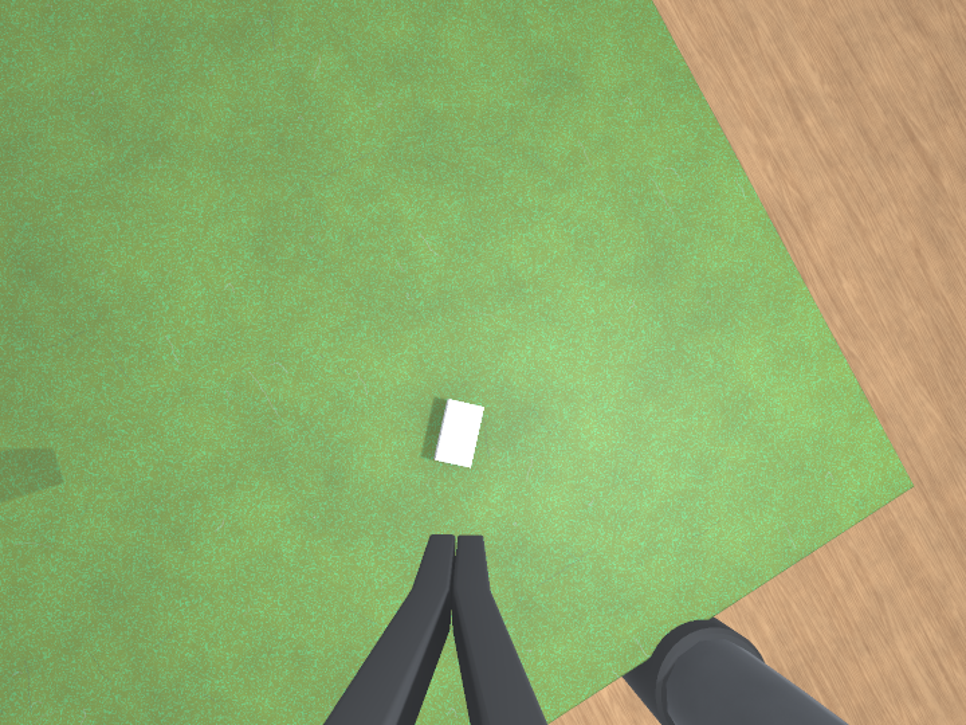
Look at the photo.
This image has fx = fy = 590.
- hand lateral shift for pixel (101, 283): Left: 265 mm
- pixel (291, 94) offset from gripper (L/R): Left: 140 mm
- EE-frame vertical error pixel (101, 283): Up: 52 mm
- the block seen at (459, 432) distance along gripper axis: 243 mm
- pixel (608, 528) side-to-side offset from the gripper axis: Right: 101 mm
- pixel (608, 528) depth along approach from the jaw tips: 255 mm
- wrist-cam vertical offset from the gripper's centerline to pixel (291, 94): Up: 189 mm
